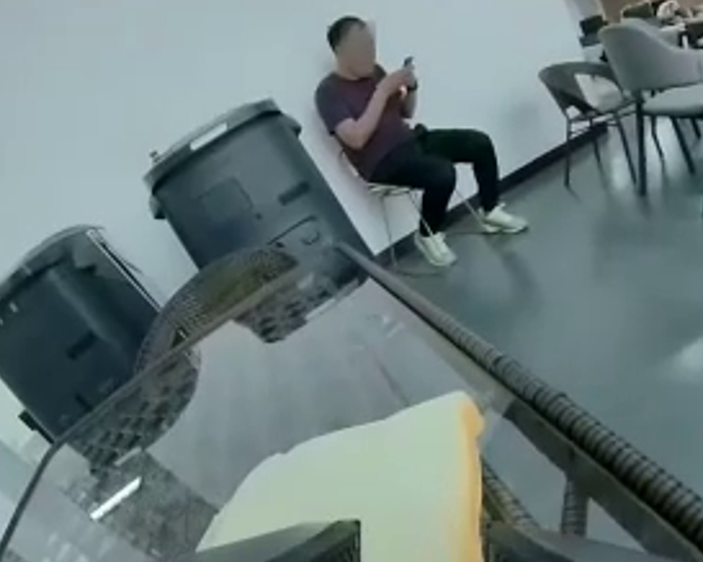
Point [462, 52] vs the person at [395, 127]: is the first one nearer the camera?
no
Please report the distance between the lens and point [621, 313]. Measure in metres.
1.059 m
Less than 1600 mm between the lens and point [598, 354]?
yes
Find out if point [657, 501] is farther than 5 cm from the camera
yes
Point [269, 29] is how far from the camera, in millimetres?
1837 mm
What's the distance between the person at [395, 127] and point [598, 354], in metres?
1.392 m
